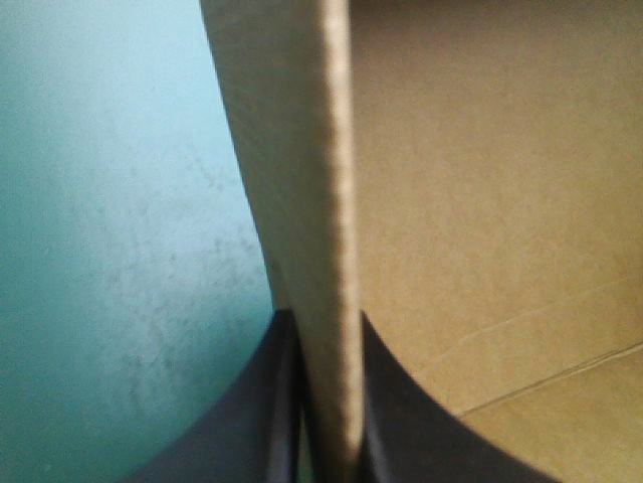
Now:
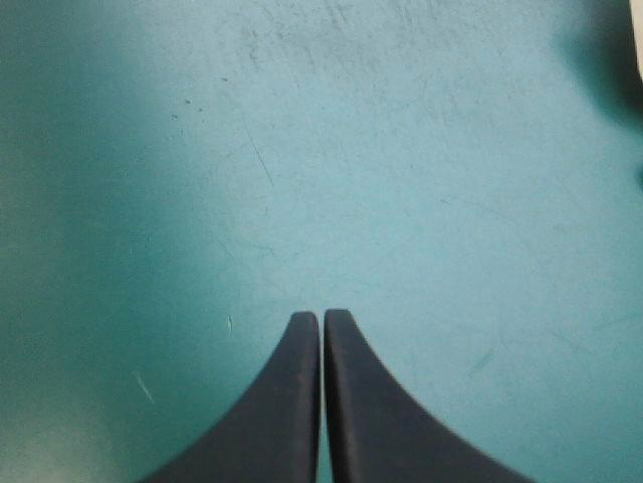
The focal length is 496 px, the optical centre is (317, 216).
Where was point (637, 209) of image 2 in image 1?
out of view
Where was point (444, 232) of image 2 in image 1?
out of view
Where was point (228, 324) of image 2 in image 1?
out of view
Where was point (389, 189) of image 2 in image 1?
out of view
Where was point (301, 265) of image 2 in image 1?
out of view
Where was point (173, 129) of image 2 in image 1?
out of view
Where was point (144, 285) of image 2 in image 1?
out of view
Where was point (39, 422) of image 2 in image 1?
out of view
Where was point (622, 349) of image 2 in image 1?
out of view
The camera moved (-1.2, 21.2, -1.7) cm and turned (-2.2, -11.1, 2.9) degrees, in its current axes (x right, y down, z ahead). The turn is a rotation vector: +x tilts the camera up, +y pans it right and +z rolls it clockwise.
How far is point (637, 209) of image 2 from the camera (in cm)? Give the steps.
Same point in image 1: out of view, so can't triangulate
Estimated depth ~ 32.2 cm
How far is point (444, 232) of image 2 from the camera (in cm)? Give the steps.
Same point in image 1: out of view, so can't triangulate
Estimated depth ~ 30.6 cm
